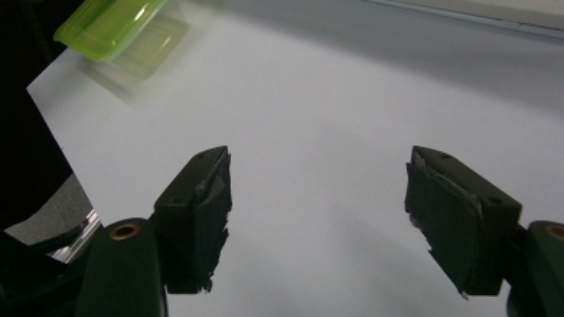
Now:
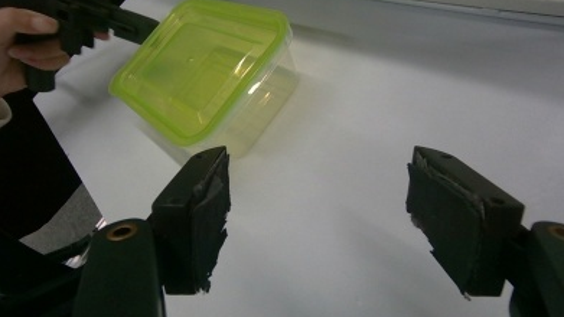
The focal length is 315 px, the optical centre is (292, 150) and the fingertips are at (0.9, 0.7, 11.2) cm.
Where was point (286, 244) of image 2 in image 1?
[281, 241]
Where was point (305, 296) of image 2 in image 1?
[300, 296]
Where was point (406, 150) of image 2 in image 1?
[403, 150]
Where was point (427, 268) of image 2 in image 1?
[423, 269]
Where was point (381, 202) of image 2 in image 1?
[377, 201]
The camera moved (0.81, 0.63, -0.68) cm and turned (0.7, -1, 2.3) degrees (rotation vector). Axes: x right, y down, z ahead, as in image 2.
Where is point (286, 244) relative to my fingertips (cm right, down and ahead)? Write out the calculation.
In image 1: (281, 241)
Lens distortion: small
With the camera's turn undone = (281, 241) rotated by (-0.7, 1, -2.3) degrees = (290, 245)
Parallax in x = 290 - 286 = 4 px, too small to triangulate
Depth ≈ 18.6 cm
Right of the camera = (x - centre x) · depth / focal length = (286 - 292) · 18.6 / 315 = -0.4 cm
Down from the camera = (y - centre y) · depth / focal length = (244 - 150) · 18.6 / 315 = 5.6 cm
Offset = (right, down, depth) - fingertips = (-0.4, 5.6, 18.6) - (0.9, 0.7, 11.2) = (-1.3, 4.9, 7.4) cm
Between the fingers? no
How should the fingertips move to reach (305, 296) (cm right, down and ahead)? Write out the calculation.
In image 1: (300, 296)
Lens distortion: too large to triangulate
Depth ≈ 16.8 cm
Right of the camera = (x - centre x) · depth / focal length = (305 - 292) · 16.8 / 315 = 0.7 cm
Down from the camera = (y - centre y) · depth / focal length = (296 - 150) · 16.8 / 315 = 7.8 cm
Offset = (right, down, depth) - fingertips = (0.7, 7.8, 16.8) - (0.9, 0.7, 11.2) = (-0.2, 7.1, 5.6) cm
Between the fingers? no
